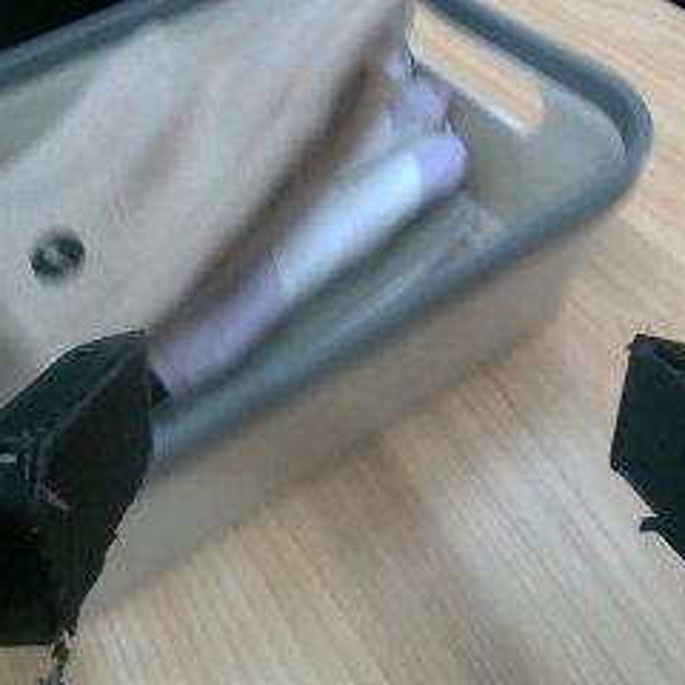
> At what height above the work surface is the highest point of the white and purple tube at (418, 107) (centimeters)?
6.8 cm
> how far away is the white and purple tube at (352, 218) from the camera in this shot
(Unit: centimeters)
20.9 cm
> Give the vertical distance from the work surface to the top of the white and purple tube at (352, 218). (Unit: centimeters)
6.6 cm
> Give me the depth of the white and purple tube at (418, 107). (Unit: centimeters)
24.2 cm
